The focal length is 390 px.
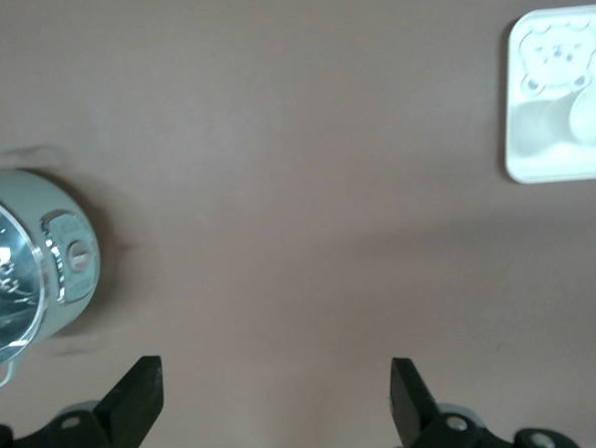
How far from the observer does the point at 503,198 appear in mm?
555

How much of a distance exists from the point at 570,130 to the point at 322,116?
1.131 ft

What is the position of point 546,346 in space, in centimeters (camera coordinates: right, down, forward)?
(38.7, 19.0, 59.2)

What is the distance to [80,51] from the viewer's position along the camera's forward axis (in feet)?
1.762

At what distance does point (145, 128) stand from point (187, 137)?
0.200 feet

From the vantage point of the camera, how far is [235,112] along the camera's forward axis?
545mm

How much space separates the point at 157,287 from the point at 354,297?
0.986ft

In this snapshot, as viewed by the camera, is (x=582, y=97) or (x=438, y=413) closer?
(x=438, y=413)

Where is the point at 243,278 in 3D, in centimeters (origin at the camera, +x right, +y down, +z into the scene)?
(-8.2, 8.2, 58.7)

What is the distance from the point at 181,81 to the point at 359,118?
9.88 inches

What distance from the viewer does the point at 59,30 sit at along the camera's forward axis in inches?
20.99

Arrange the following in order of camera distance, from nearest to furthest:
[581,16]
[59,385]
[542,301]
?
[581,16]
[542,301]
[59,385]

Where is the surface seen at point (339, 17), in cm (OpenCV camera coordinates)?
(5.5, -27.5, 52.0)

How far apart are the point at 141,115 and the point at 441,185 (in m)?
0.436

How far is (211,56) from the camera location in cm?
53.3

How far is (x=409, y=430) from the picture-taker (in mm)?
124

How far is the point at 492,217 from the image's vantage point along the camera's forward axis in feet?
1.838

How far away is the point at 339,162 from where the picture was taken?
0.553 metres

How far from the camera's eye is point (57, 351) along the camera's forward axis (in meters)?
0.618

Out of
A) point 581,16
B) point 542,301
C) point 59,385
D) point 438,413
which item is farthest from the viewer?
point 59,385

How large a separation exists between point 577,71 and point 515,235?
0.233 meters

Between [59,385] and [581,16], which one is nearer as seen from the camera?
[581,16]
